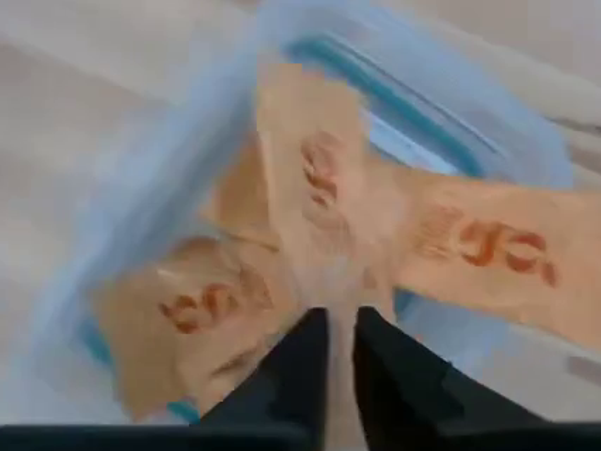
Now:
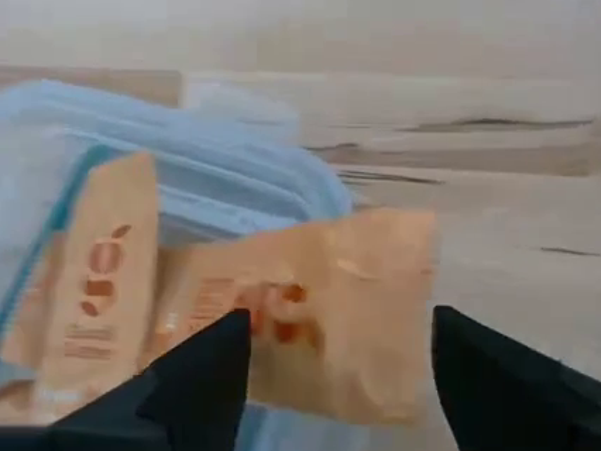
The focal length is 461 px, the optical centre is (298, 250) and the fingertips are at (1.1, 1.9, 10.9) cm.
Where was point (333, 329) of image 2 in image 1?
[568, 275]
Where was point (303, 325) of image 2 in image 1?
[540, 264]
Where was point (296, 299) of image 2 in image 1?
[533, 245]
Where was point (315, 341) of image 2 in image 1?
[551, 278]
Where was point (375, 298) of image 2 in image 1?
out of view
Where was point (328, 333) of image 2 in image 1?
[564, 276]
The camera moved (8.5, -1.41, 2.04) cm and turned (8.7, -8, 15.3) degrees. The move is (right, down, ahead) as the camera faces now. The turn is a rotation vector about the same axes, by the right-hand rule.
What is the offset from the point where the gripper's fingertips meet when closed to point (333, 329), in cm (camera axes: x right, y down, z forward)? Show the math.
Same point in image 1: (568, 275)
Lens distortion: small
Corrected for the turn = (568, 275) rotated by (-8.7, 8, -15.3) degrees = (671, 262)
Disparity in x = 671 − 333 = 338 px
Pixels from centre = 671 − 298 = 373 px
Depth = (focal length × move right − pixels from centre × move ahead) / disparity = (461 × 8.5 − 373 × 2.04) / 338 = (3918.5 − 760.92) / 338 = 3157.58 / 338 = 9.3 cm
Right of the camera = (x − centre x) × depth / focal length = (333 − 298) × 9.3 / 461 = 0.7 cm
Down from the camera = (y − centre y) × depth / focal length = (329 − 250) × 9.3 / 461 = 1.6 cm
Offset = (right, down, depth) − fingertips = (0.7, 1.6, 9.3) − (1.1, 1.9, 10.9) = (-0.4, -0.3, -1.6) cm
Between the fingers? yes
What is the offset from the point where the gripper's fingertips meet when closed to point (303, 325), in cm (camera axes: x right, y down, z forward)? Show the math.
Same point in image 1: (540, 264)
Lens distortion: small
Corrected for the turn = (540, 264) rotated by (-8.7, 8, -15.3) degrees = (635, 258)
Disparity in x = 635 − 303 = 332 px
Pixels from centre = 635 − 298 = 337 px
Depth = (focal length × move right − pixels from centre × move ahead) / disparity = (461 × 8.5 − 337 × 2.04) / 332 = (3918.5 − 687.48) / 332 = 3231.02 / 332 = 9.7 cm
Right of the camera = (x − centre x) × depth / focal length = (303 − 298) × 9.7 / 461 = 0.1 cm
Down from the camera = (y − centre y) × depth / focal length = (325 − 250) × 9.7 / 461 = 1.6 cm
Offset = (right, down, depth) − fingertips = (0.1, 1.6, 9.7) − (1.1, 1.9, 10.9) = (-1.0, -0.3, -1.2) cm
Between the fingers? yes
